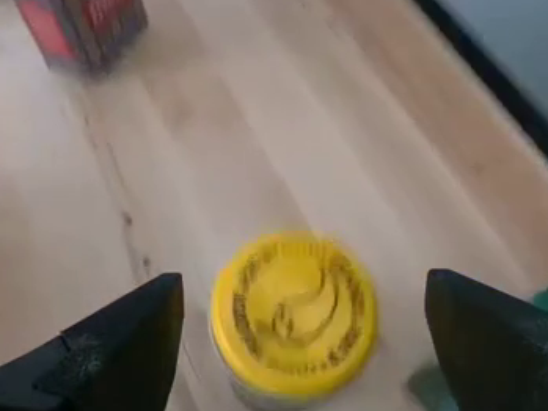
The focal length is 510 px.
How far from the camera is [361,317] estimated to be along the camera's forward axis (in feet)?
0.510

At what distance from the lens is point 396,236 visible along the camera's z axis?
27.1cm

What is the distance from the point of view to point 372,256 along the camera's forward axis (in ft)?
0.873

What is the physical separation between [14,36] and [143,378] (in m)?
0.328

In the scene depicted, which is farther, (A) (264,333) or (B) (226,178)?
(B) (226,178)

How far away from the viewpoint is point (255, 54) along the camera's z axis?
32.6cm

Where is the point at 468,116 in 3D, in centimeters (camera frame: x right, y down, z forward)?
(11.6, -5.3, 30.6)

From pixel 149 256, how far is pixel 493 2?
1.389m

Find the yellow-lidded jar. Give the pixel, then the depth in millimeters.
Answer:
(294, 311), 155 millimeters

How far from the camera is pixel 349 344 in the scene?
0.499 feet

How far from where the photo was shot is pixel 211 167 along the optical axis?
0.288m

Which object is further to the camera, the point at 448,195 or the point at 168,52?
the point at 168,52

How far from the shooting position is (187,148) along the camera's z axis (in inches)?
11.56

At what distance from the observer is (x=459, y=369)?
93mm

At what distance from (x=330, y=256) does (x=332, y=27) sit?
0.221 m

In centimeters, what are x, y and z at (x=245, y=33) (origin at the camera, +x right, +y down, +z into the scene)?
(-1.9, -11.3, 33.4)

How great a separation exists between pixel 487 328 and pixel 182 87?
0.264 metres

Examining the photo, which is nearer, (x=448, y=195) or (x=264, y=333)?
(x=264, y=333)
